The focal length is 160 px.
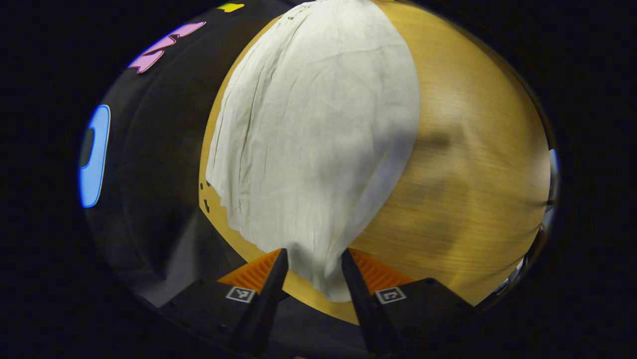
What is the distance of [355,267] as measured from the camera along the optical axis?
99 mm

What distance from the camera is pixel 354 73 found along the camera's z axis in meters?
0.123

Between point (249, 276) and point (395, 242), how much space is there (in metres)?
0.117

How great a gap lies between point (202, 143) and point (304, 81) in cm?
43.3

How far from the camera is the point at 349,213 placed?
13.2cm

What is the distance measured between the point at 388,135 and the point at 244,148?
20.4cm

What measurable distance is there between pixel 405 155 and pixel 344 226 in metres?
0.085

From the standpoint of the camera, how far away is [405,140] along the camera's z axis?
10.7 centimetres

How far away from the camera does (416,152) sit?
0.104 metres

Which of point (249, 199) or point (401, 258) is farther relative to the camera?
point (249, 199)

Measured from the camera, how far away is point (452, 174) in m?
0.087

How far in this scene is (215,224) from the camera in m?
0.355

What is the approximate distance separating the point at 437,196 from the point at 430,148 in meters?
0.041

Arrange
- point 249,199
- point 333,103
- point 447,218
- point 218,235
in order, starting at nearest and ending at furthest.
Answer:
point 447,218 → point 333,103 → point 249,199 → point 218,235

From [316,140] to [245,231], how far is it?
201 millimetres

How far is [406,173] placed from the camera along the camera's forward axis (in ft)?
0.360

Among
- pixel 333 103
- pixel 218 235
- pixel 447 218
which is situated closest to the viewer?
pixel 447 218

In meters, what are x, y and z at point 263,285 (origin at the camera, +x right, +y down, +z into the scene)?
(-0.034, 0.073, 0.075)

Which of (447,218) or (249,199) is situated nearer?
(447,218)

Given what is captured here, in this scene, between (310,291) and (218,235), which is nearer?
(310,291)

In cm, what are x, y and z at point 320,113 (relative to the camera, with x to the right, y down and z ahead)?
(0.3, -7.8, 14.5)

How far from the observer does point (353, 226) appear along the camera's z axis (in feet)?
0.431

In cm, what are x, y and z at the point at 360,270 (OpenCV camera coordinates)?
(3.0, 7.1, 9.3)
